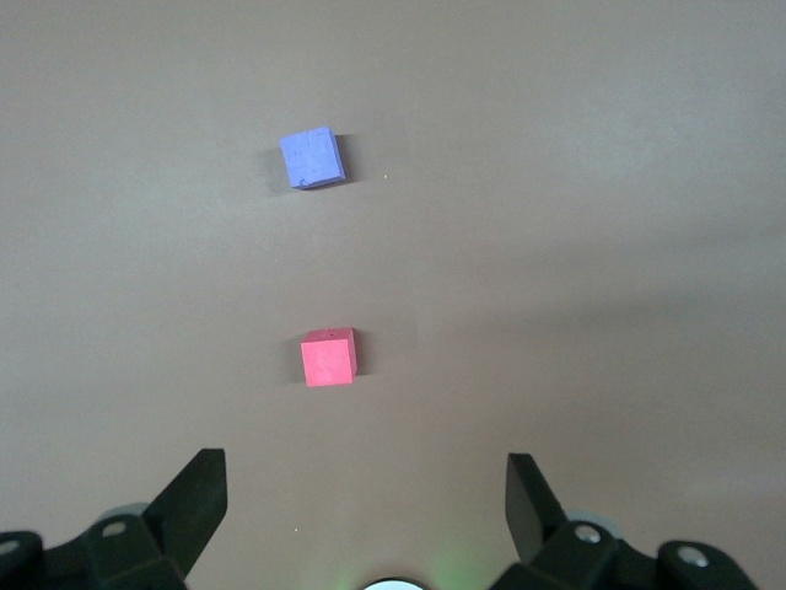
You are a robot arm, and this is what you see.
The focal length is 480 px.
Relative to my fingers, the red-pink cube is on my left.
